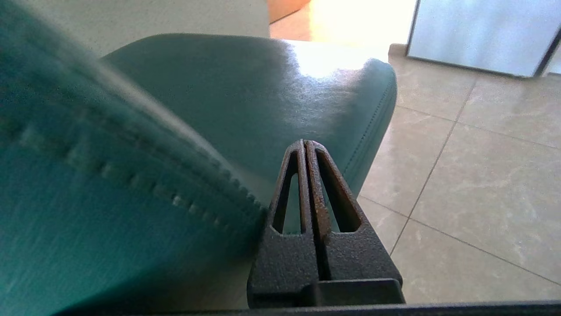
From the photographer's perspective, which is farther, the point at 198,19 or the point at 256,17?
the point at 256,17

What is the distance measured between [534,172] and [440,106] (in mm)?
482

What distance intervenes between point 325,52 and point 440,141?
1.00 metres

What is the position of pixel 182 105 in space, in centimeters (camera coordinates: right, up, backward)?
(-10.1, 5.6, -28.5)

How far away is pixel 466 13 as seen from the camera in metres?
1.40

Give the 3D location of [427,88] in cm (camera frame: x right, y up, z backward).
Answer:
(75.9, 37.5, -147.0)

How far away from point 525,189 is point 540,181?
0.08 m

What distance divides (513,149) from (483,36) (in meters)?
0.67

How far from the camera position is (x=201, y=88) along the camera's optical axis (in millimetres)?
306

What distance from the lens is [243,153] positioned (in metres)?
0.22

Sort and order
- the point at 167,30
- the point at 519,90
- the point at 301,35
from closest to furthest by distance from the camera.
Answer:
the point at 167,30 → the point at 519,90 → the point at 301,35

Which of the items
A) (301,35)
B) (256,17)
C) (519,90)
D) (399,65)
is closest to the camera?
(256,17)

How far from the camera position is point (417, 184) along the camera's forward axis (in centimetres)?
99.2

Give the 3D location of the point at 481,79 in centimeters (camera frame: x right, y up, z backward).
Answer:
(105.7, 43.0, -149.3)

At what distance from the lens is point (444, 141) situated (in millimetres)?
1150

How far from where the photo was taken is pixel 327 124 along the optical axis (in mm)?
231

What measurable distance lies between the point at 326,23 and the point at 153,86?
2.34 meters

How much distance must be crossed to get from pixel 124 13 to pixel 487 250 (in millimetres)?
1041

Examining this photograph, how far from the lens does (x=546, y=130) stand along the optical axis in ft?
3.78

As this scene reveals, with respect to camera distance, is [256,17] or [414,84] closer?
[256,17]

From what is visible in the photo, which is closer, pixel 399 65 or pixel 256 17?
pixel 256 17

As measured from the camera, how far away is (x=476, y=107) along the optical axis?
4.282ft

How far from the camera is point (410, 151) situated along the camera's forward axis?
112.2 cm
